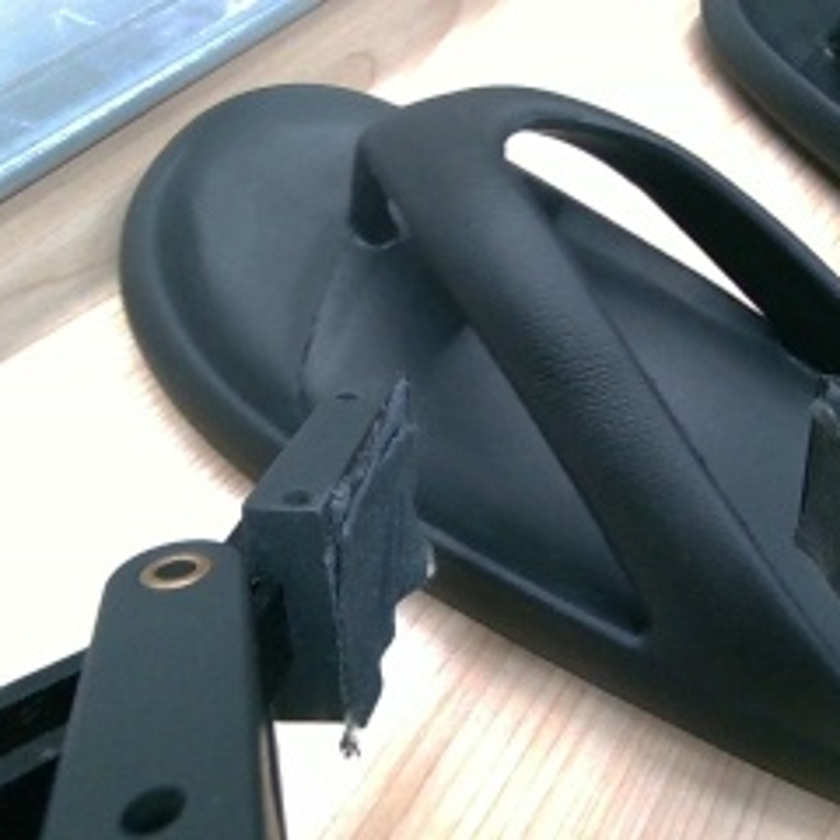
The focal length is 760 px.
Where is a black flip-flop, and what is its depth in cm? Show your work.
Pixel: (351, 253)
Opposite edges: (512, 634), (760, 211)
Span in the image = √((760 − 512)² + (634 − 211)²) = 490 px
Real span ≈ 11.7 cm
Distance from the camera = focal length × real span ÷ span in the image = 760 × 11.7 ÷ 490 = 18.1 cm
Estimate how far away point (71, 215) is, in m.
0.20
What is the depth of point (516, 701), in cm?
16.7
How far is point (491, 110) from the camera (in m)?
0.17
